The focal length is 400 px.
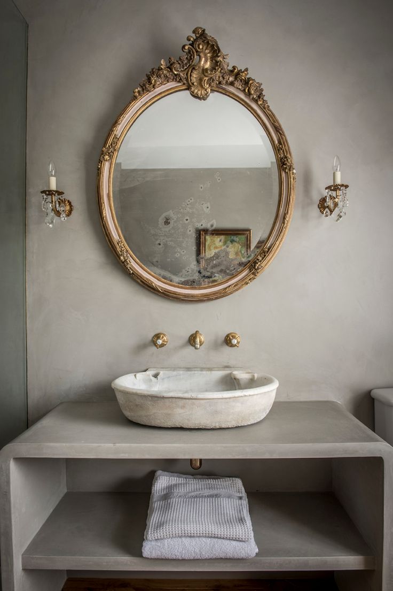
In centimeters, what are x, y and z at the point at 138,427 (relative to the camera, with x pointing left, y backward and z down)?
(19, -127, 42)

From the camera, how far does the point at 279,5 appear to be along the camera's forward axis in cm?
157

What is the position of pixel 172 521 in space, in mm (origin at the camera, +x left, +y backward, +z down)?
(70, -1182, 666)

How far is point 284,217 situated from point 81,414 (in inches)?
40.9

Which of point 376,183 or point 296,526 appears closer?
point 296,526

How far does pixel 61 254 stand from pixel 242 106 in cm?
91

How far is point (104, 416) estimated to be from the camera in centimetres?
138

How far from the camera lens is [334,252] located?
1585 millimetres

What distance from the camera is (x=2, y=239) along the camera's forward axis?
1.46 m

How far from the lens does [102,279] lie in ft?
5.21

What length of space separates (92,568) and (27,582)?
21 cm

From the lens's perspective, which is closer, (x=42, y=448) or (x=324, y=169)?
(x=42, y=448)

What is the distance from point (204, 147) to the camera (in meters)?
1.55

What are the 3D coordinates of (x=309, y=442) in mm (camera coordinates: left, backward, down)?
(-322, -1139, 417)

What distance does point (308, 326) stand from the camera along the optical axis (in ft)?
5.21

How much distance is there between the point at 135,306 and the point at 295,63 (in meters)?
1.14

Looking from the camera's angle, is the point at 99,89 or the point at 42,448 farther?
the point at 99,89

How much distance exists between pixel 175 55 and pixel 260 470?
1661 mm

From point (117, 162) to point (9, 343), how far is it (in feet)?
2.61

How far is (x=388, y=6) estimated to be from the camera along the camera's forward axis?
61.9 inches

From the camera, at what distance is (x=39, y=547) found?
1200mm
